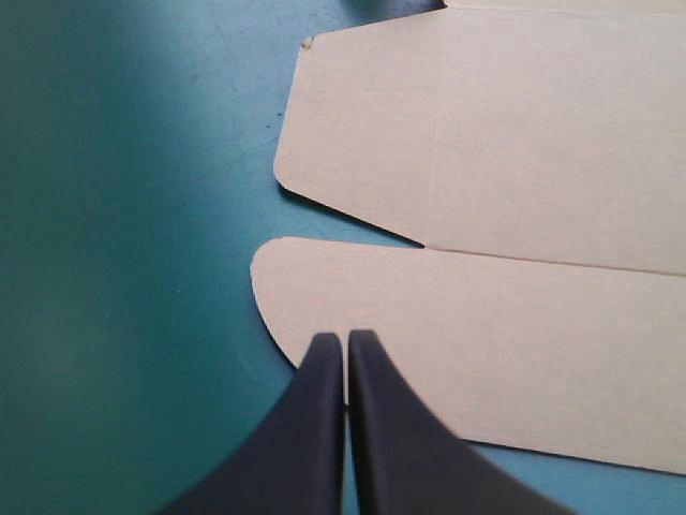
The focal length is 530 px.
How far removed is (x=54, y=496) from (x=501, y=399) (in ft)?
0.681

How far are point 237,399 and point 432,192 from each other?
0.162 metres

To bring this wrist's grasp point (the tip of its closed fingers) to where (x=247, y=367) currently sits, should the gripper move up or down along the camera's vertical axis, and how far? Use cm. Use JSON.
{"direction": "down", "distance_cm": 3.7}

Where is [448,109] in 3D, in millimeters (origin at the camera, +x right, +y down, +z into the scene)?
(74, -82, 358)

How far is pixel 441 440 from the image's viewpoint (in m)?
0.075

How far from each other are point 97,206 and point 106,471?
0.524 ft

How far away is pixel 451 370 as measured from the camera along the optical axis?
25.9 centimetres

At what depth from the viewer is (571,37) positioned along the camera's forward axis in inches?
15.37

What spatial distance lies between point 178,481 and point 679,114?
358 mm

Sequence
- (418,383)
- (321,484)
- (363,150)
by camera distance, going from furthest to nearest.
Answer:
(363,150) > (418,383) > (321,484)

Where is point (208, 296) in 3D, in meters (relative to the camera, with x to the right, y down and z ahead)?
(-0.071, 0.036, 0.291)

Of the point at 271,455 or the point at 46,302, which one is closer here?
the point at 271,455

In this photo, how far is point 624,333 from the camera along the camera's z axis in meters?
0.264

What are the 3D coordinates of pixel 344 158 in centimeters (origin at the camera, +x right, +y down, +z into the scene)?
(0.4, -4.7, 34.1)

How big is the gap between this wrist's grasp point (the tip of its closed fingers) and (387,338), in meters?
0.154

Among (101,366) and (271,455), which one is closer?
(271,455)

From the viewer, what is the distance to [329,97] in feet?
1.227

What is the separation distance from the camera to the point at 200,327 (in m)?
0.281

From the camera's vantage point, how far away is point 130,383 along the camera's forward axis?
266 mm

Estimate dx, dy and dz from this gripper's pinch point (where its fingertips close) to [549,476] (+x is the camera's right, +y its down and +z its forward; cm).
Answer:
(8.9, 7.4, 11.1)

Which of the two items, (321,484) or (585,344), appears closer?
(321,484)

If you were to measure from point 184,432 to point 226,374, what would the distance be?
3.2cm

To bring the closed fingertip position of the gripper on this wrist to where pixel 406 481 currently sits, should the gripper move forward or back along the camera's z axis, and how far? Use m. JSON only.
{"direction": "back", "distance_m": 0.056}

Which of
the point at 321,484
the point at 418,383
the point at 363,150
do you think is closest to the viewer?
the point at 321,484

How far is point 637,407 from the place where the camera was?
0.244 m

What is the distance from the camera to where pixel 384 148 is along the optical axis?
343 mm

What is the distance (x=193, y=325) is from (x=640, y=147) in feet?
0.933
